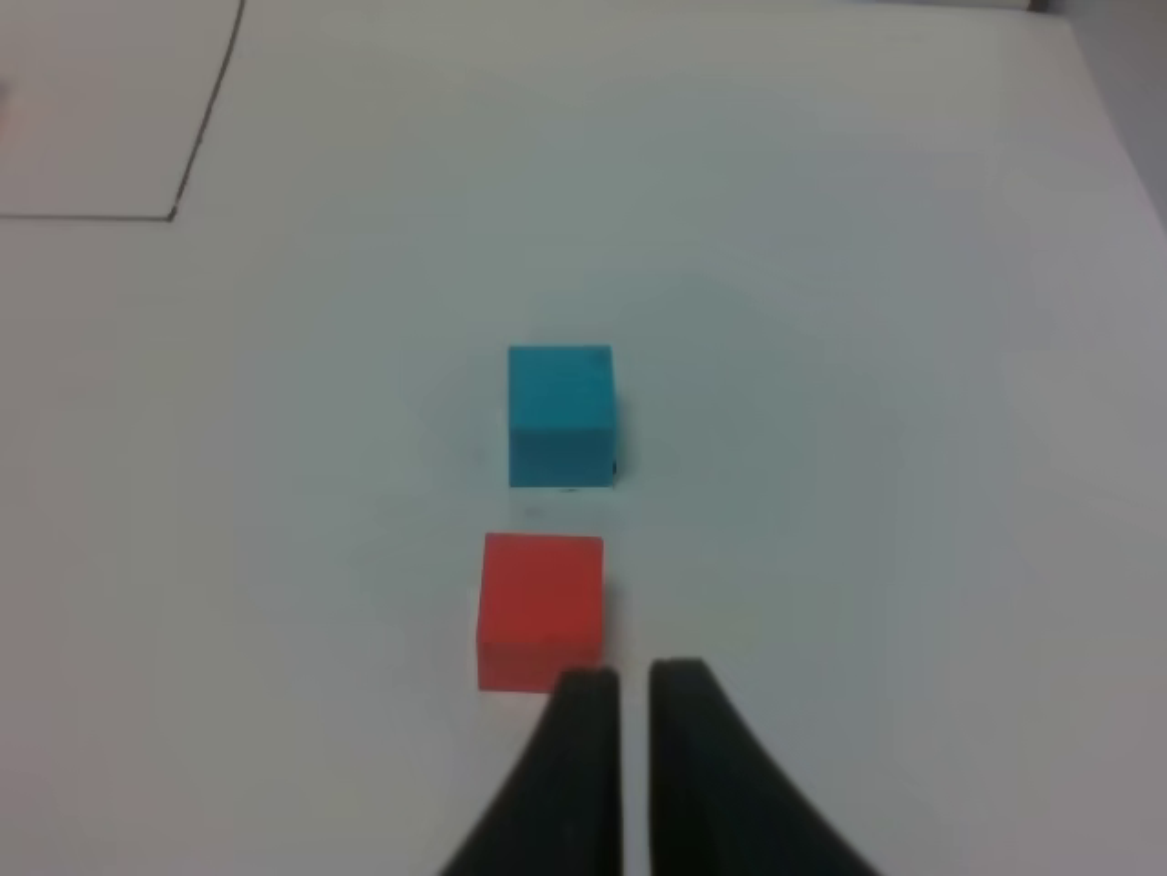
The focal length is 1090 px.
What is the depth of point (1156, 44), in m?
0.585
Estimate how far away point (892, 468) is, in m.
0.459
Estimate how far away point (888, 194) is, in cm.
57.4
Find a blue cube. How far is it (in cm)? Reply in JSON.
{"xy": [562, 415], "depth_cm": 41.2}
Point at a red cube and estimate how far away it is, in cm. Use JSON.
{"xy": [542, 608], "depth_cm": 36.2}
